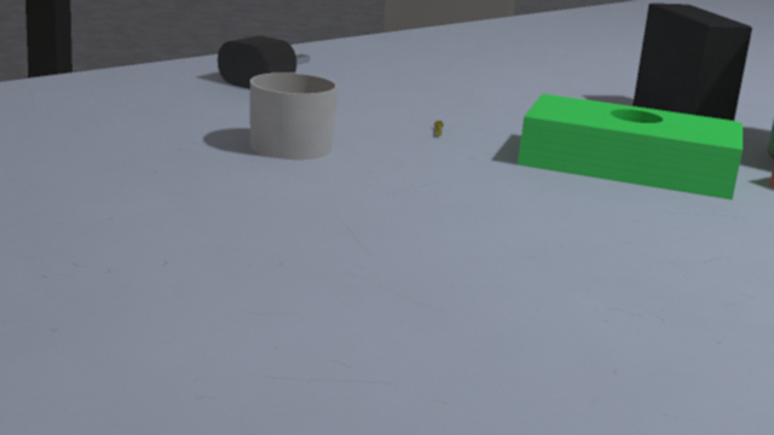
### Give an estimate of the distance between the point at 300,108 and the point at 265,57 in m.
About 0.126 metres.

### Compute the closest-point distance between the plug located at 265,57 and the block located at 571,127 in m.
About 0.153 metres.

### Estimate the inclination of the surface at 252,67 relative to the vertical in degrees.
About 0°.

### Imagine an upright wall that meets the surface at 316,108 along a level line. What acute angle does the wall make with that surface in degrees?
About 1°.

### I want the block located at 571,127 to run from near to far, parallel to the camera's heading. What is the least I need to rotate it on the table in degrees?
About 74°.

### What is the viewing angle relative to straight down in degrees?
About 70°.

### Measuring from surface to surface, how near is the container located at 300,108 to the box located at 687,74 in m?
About 0.200 metres.

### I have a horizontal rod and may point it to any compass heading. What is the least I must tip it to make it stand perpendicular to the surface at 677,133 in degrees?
About 89°.

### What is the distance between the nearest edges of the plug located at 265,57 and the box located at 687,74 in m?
About 0.195 metres.

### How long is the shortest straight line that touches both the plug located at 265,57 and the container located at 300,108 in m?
About 0.083 metres.

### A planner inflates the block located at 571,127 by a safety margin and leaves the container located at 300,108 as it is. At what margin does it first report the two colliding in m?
About 0.089 metres.

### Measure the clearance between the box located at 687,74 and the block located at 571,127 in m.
About 0.043 metres.

